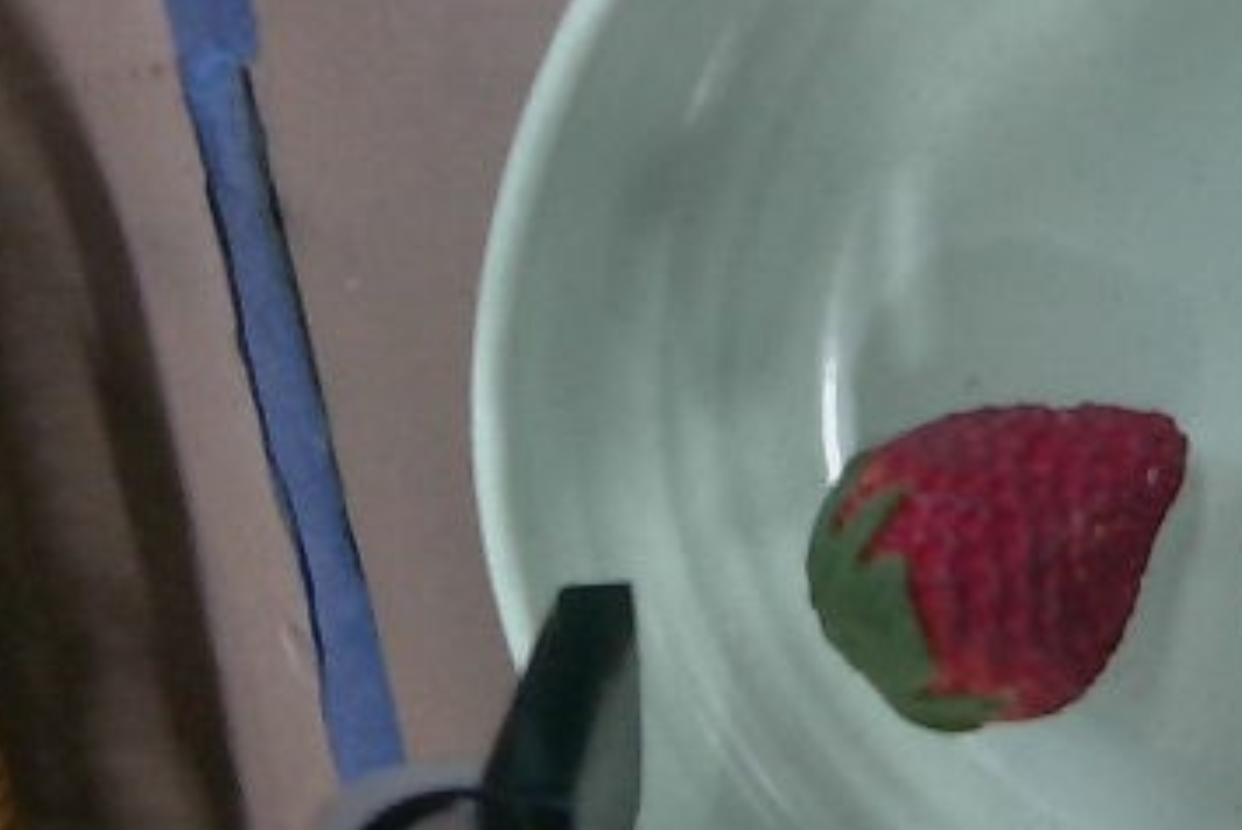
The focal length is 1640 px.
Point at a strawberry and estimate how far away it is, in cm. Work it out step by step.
Location: (981, 544)
Opposite edges: (809, 569), (1142, 569)
Size in pixels = 1142 - 809 = 333 px
Actual size: about 3.3 cm
Depth = focal length * actual size / size in pixels = 1640 * 3.3 / 333 = 16.3 cm
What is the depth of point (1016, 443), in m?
0.163
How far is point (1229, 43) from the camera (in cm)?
15.3
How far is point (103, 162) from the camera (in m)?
0.178
